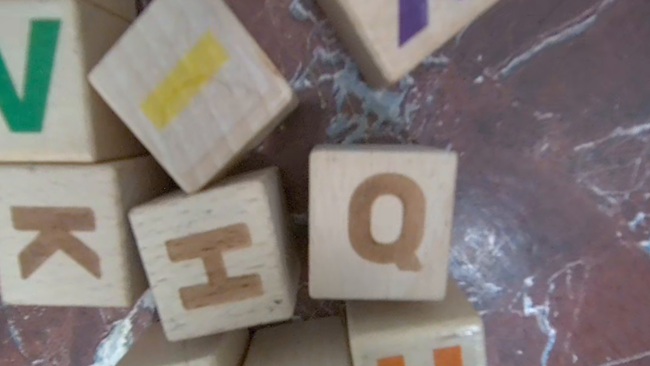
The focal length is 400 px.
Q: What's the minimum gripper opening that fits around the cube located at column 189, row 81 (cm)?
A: ~2.9 cm.
